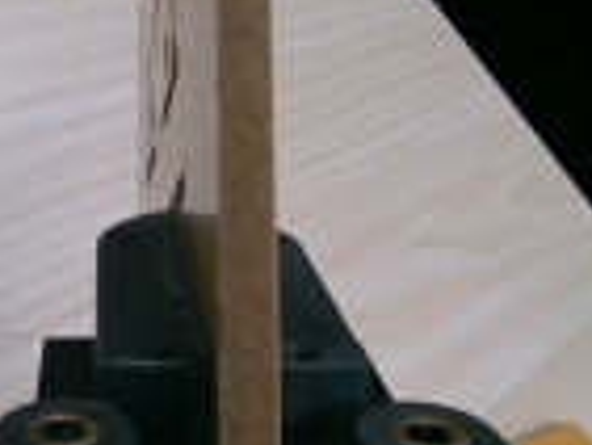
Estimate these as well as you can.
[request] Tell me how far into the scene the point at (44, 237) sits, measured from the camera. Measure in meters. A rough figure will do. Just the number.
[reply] 0.29
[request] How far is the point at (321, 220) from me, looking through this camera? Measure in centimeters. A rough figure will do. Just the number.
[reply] 38
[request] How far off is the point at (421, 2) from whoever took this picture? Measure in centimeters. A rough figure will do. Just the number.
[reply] 52
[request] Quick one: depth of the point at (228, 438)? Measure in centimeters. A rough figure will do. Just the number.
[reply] 7
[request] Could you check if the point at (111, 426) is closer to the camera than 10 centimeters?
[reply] Yes.
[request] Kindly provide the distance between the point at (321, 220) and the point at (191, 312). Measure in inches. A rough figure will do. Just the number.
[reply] 11
